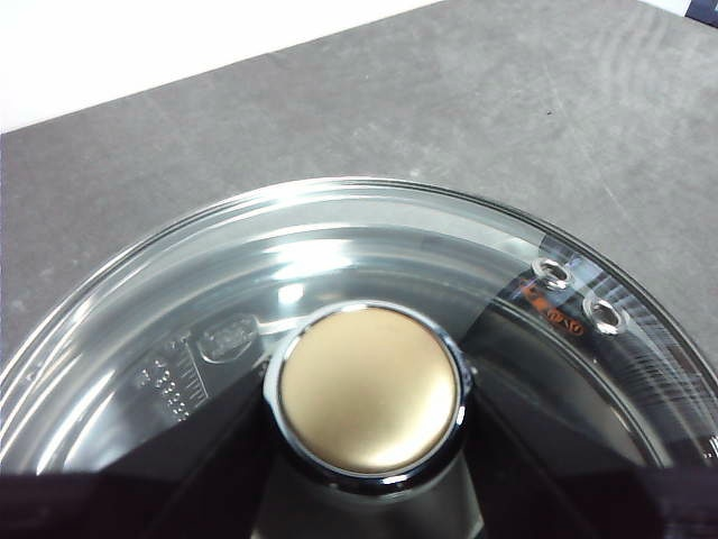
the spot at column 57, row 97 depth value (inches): 20.0
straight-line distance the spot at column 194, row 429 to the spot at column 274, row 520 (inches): 1.2
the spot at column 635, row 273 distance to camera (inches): 15.7
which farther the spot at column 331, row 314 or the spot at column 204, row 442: spot at column 331, row 314
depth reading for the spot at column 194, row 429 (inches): 3.6
